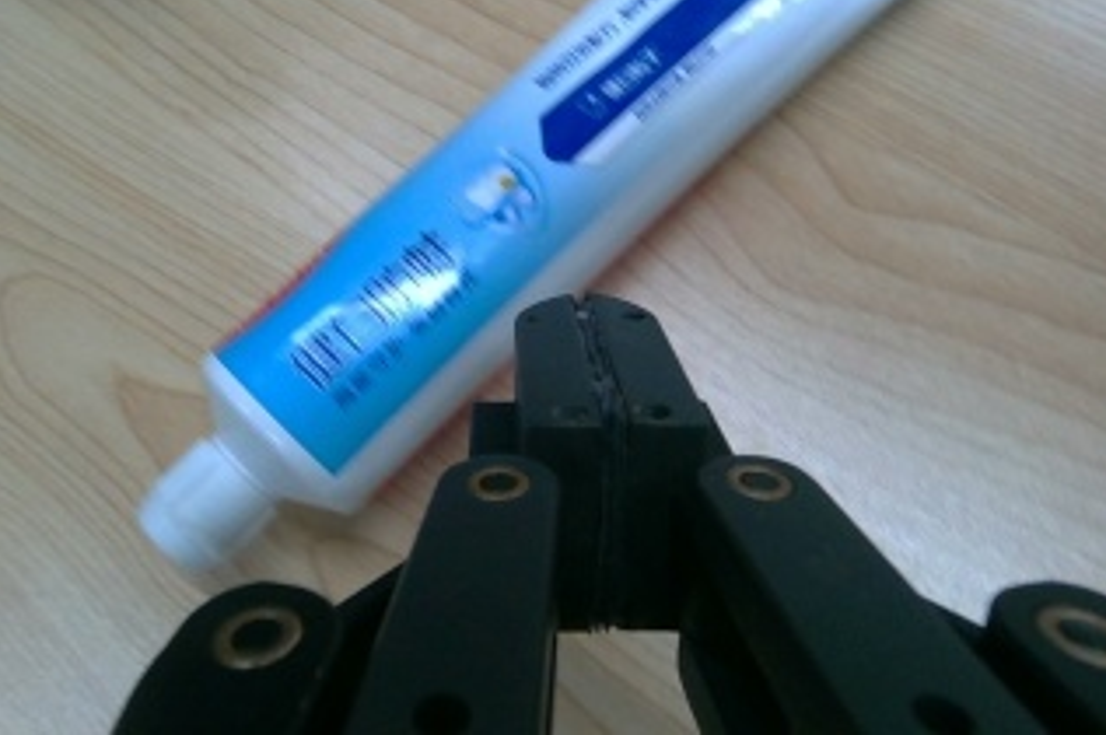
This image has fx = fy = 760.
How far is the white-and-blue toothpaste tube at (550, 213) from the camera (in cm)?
14.0
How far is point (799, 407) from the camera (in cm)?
14.4
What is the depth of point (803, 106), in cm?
16.7
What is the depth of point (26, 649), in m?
0.145
